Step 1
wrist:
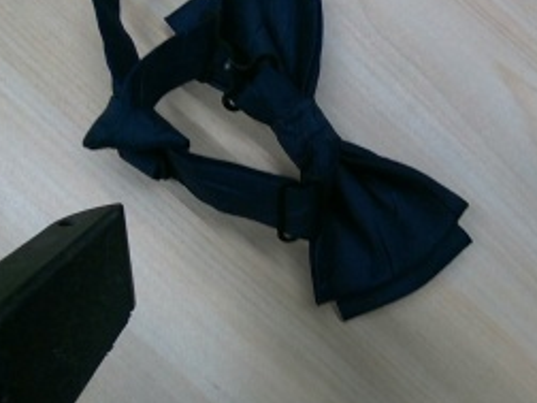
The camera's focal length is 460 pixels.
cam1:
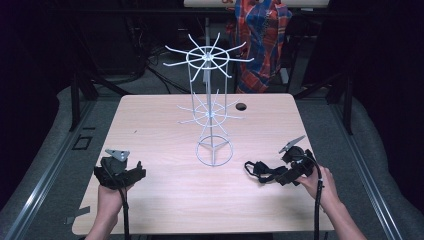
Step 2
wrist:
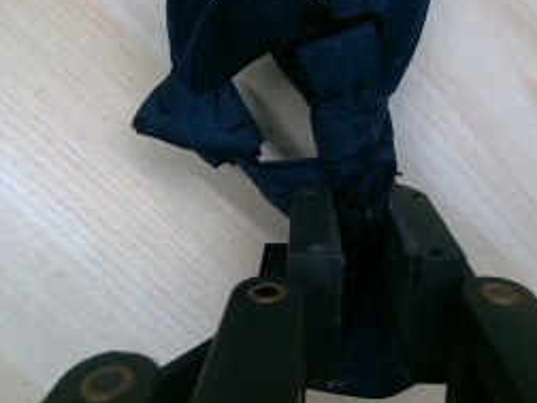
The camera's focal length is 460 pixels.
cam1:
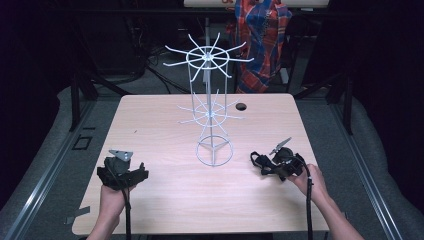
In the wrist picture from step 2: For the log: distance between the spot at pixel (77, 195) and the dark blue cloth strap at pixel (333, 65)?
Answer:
Approx. 7.6 cm
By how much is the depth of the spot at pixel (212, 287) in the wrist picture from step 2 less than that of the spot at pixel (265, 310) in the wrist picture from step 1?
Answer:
2.9 cm
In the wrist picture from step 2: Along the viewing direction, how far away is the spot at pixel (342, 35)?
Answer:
Approx. 8.4 cm
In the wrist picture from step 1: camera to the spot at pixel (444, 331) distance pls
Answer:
Approx. 15.3 cm
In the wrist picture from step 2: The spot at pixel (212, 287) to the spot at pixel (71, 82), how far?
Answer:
Approx. 6.5 cm
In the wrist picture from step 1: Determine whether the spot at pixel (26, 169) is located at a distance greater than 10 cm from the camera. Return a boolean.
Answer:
True
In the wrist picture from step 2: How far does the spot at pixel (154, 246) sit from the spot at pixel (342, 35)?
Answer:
Approx. 7.3 cm
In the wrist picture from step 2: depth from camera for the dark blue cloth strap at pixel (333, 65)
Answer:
Approx. 8.6 cm
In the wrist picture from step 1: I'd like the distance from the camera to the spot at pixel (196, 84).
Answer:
Approx. 16.0 cm
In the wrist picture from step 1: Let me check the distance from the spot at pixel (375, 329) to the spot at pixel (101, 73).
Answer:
Approx. 12.7 cm
